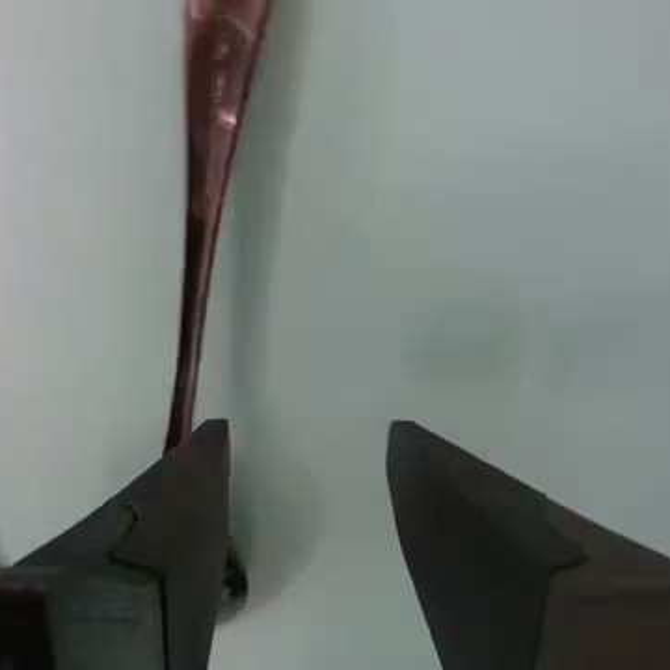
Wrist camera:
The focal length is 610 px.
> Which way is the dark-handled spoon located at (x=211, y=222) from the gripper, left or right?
left
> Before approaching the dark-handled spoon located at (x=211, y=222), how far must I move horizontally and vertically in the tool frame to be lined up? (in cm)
1.9 left, 3.7 up
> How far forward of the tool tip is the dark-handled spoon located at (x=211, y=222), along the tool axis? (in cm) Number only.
2.2
